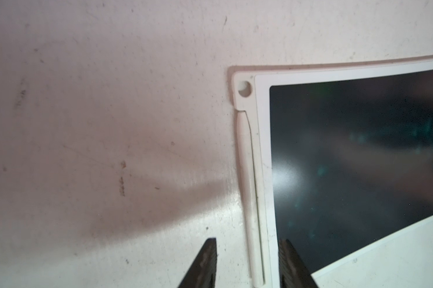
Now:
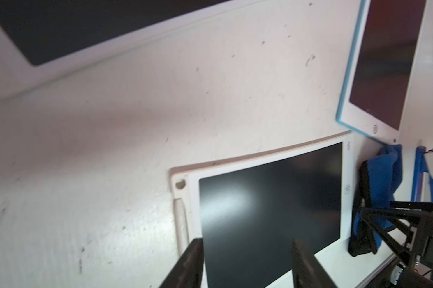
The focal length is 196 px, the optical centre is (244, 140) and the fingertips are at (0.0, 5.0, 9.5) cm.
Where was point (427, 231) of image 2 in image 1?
out of view
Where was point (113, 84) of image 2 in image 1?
out of view
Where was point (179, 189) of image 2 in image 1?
[242, 96]
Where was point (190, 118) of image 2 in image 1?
out of view
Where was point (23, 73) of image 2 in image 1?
out of view
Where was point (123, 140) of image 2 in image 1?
[167, 11]
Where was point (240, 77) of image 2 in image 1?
out of view
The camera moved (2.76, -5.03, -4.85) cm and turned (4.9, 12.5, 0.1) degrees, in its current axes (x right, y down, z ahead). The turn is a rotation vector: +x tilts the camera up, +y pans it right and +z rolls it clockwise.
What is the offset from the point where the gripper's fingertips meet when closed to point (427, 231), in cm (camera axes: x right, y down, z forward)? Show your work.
Match in image 1: out of view, so can't triangulate
Depth by eye ~ 22.9 cm
Right of the camera ~ 21.5 cm
Down from the camera ~ 10.1 cm
Offset = (right, down, depth) - fingertips = (21.5, 10.1, 22.9) - (0.0, 5.0, 9.5) = (21.5, 5.1, 13.4) cm
Between the fingers? no
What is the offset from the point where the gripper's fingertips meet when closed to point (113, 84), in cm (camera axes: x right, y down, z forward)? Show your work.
Match in image 1: out of view, so can't triangulate
Depth by eye ~ 13.0 cm
Right of the camera ~ -8.7 cm
Down from the camera ~ -3.5 cm
Offset = (right, down, depth) - fingertips = (-8.7, -3.5, 13.0) - (0.0, 5.0, 9.5) = (-8.7, -8.5, 3.5) cm
Between the fingers? no
